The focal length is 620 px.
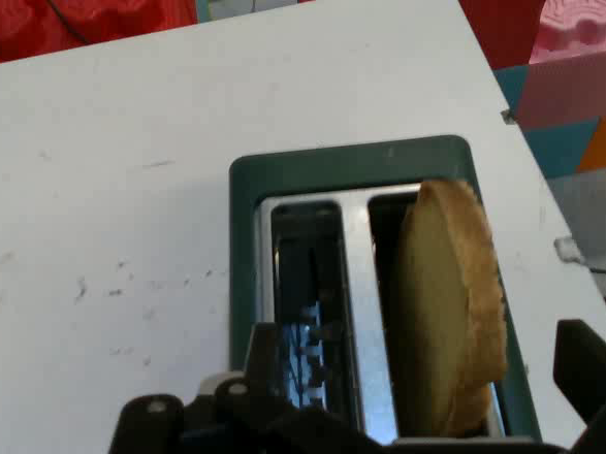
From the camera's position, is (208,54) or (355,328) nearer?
(355,328)

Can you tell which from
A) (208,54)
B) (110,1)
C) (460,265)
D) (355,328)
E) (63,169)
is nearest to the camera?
(460,265)

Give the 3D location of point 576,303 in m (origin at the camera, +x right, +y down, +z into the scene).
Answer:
(0.187, 0.053, 0.431)

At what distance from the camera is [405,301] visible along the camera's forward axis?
11.97 inches

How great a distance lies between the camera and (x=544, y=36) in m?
0.91

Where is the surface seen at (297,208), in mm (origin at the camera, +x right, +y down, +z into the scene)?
(-3, -9, 312)

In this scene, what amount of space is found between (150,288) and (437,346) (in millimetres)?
273

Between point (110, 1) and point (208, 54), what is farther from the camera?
point (110, 1)

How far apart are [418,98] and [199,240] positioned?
0.23 m

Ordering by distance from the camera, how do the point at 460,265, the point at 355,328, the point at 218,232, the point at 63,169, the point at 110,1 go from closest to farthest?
the point at 460,265, the point at 355,328, the point at 218,232, the point at 63,169, the point at 110,1

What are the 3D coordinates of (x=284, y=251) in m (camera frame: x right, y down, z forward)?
(-0.010, 0.013, 0.340)

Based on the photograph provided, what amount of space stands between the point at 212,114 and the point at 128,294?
18.2cm

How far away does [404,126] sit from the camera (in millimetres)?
528

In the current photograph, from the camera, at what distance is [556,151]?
1.07 meters

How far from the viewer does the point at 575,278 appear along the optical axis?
17.37 inches

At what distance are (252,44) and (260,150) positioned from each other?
0.425 feet

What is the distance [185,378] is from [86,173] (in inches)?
8.28

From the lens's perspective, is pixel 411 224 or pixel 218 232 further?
pixel 218 232

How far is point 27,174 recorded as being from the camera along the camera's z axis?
0.54 meters

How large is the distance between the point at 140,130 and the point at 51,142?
0.08m

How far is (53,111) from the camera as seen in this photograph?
57.7 cm

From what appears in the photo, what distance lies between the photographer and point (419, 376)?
281 millimetres

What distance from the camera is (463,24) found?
585mm
